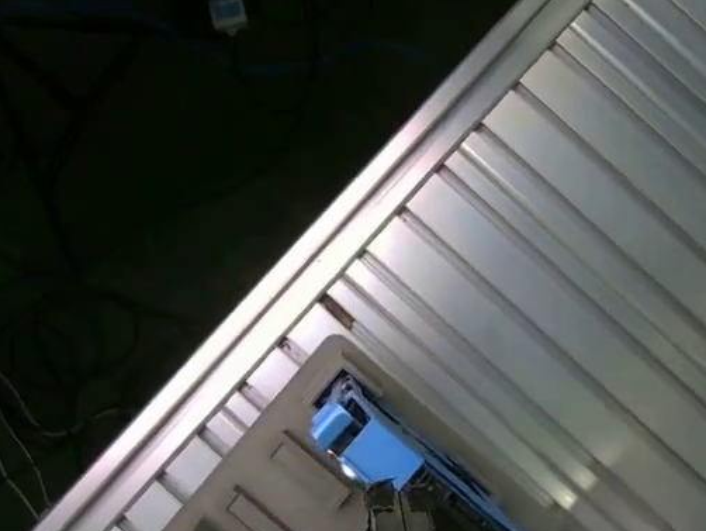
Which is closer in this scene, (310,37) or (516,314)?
(516,314)

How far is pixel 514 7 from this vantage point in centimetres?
39.7

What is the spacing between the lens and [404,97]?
4.176 ft

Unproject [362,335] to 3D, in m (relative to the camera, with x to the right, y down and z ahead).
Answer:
(0.006, 0.048, 0.375)

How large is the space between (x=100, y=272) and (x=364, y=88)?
710mm

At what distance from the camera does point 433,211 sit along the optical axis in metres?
0.383

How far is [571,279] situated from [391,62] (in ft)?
3.327

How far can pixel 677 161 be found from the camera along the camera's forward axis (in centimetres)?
39.0

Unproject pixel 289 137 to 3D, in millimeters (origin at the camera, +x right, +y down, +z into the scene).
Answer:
(-141, -282, 1252)

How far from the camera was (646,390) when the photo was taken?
0.372 metres

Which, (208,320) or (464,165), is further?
(208,320)

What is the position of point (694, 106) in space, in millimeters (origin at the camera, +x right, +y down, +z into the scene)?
(241, -112, 394)

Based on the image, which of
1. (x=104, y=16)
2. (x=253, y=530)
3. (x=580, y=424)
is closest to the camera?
(x=253, y=530)

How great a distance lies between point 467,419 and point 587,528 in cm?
11.0

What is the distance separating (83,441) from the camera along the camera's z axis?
117.3cm

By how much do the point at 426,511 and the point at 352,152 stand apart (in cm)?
115.7

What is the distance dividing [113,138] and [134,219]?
0.600ft

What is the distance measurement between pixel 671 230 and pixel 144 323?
1068mm

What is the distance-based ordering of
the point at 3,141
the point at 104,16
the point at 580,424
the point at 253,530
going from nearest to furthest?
the point at 253,530
the point at 580,424
the point at 104,16
the point at 3,141

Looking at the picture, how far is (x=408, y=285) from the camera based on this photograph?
0.377 meters

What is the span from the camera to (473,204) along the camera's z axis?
1.267 feet

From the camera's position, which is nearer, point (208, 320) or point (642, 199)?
point (642, 199)

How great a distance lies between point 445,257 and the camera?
0.381 m
